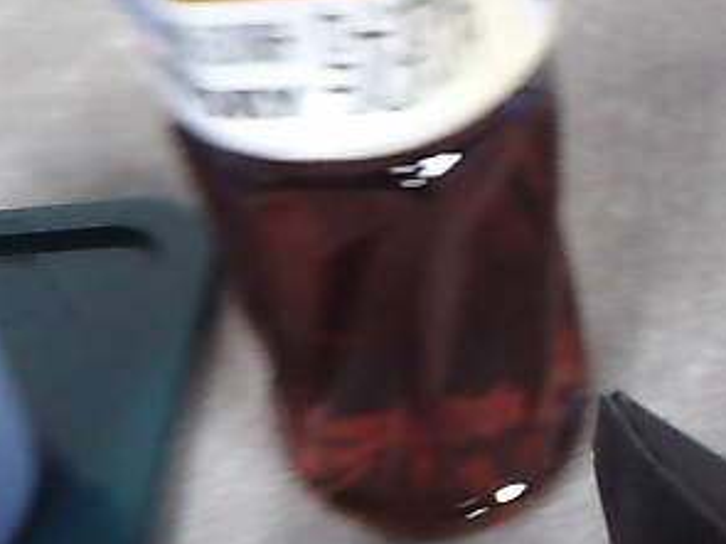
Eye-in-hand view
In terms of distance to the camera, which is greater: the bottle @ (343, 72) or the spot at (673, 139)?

The spot at (673, 139)

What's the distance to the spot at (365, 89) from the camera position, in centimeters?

13.7 centimeters

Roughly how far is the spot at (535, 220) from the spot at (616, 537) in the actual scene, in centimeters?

6.6 centimeters

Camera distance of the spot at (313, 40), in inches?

5.2 inches

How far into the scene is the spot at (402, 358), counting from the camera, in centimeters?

17.9 centimeters

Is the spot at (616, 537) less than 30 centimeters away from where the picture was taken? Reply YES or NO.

YES

